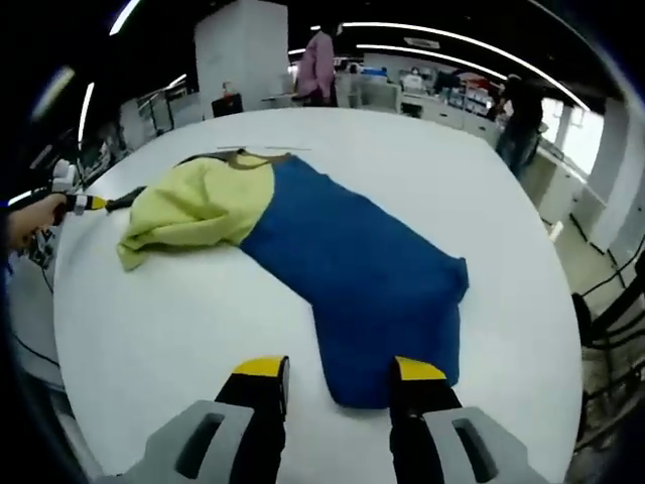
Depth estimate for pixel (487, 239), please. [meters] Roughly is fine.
Pixel (487, 239) sits about 0.20 meters away.
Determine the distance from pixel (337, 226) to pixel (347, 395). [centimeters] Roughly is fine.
About 14 centimeters, straight-line.
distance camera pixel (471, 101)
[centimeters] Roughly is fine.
Roughly 312 centimeters.
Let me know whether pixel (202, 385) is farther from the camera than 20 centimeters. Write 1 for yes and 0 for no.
0
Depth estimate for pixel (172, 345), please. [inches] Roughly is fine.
That's 5 inches.
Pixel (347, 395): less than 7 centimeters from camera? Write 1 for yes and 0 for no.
0
